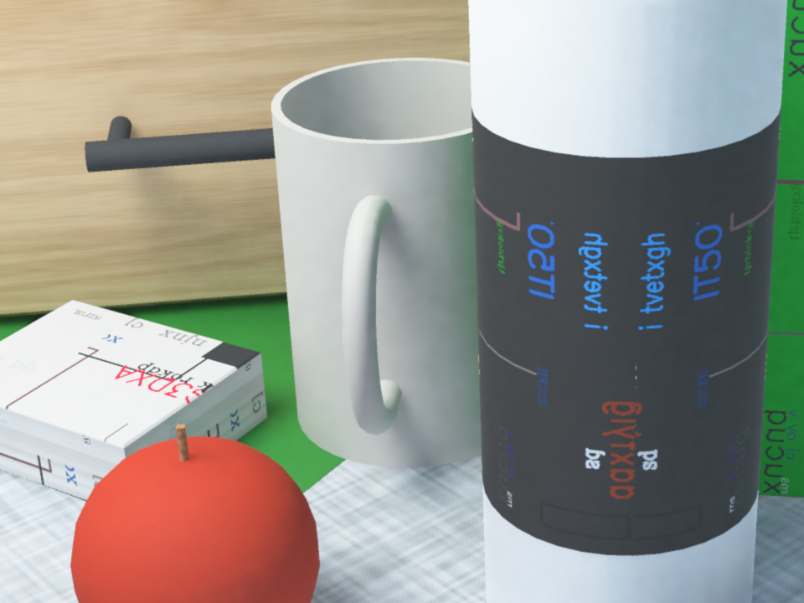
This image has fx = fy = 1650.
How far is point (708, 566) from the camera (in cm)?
43.4
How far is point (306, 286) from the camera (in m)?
0.530
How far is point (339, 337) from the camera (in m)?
0.529
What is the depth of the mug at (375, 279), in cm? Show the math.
Physical size ≈ 13.7 cm
Endpoints: (370, 60), (381, 465)
Size in the image = √((381 − 370)² + (465 − 60)²) = 405 px
Depth = focal length × physical size / size in the image = 1650 × 13.7 / 405 = 55.8 cm
